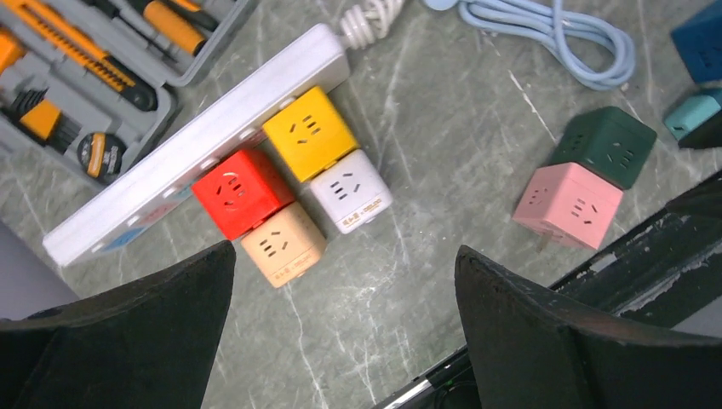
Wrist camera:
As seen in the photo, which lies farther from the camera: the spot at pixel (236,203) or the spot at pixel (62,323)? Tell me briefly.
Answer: Looks like the spot at pixel (236,203).
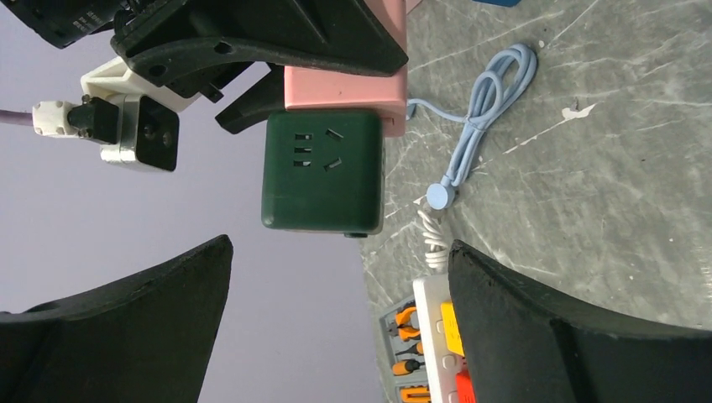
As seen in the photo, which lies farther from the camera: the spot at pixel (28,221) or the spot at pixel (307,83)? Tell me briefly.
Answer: Looks like the spot at pixel (28,221).
